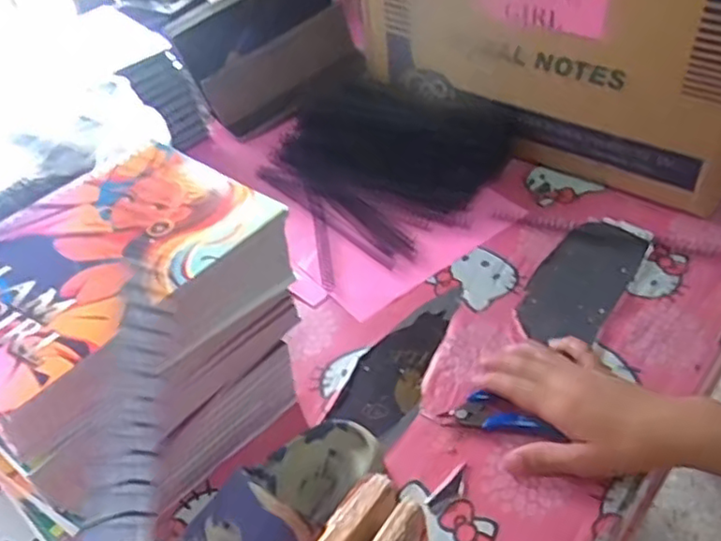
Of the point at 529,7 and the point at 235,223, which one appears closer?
the point at 235,223

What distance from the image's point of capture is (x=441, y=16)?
26.61 inches

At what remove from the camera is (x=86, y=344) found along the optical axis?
0.357 meters

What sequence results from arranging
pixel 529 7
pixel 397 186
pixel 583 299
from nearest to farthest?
1. pixel 583 299
2. pixel 529 7
3. pixel 397 186

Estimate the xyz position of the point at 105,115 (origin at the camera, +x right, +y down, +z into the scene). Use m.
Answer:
(-0.220, -0.133, 0.589)

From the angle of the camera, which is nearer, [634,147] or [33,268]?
[33,268]

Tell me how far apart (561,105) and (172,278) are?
0.425m

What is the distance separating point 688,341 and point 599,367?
0.302ft

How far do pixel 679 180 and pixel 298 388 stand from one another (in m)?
0.404

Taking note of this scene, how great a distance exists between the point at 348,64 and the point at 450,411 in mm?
511

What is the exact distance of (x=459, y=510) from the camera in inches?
16.81

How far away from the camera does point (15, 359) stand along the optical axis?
1.173ft

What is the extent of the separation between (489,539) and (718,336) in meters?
0.260

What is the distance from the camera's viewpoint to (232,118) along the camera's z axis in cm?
83.7

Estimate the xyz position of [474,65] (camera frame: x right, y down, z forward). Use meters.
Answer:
(0.119, -0.211, 0.680)

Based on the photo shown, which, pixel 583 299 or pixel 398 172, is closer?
pixel 583 299

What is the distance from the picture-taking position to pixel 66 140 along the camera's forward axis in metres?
0.629

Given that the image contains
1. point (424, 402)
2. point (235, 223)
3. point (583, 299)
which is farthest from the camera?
point (583, 299)

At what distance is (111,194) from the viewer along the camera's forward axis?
1.492 ft

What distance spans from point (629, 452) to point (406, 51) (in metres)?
0.505

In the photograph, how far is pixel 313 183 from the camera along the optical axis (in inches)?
27.86

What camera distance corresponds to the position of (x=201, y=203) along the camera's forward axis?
1.435 ft

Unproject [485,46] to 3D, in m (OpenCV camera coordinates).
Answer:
(0.127, -0.223, 0.659)
